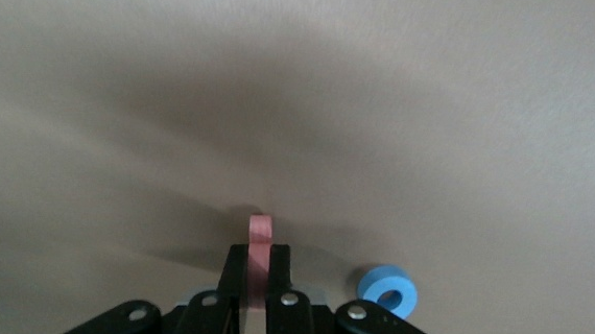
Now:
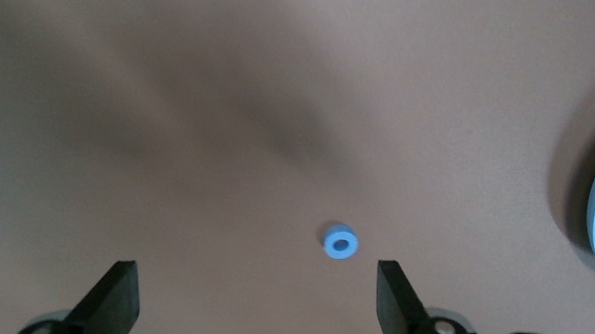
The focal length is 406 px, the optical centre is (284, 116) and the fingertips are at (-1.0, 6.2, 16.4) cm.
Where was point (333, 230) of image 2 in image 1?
[378, 275]
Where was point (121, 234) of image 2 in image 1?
out of view
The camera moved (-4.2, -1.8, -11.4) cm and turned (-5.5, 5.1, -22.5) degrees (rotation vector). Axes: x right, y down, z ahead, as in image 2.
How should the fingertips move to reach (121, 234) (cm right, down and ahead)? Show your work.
Match in image 1: out of view, so can't triangulate
Depth ≈ 28.6 cm
Right of the camera = (x − centre x) × depth / focal length = (121 − 284) × 28.6 / 406 = -11.5 cm
Down from the camera = (y − centre y) × depth / focal length = (234 − 116) × 28.6 / 406 = 8.3 cm
From the fingertips = (right, down, depth) − fingertips = (-11.5, 8.3, 28.6) − (-1.0, 6.2, 16.4) = (-10.5, 2.1, 12.2) cm
Between the fingers? no
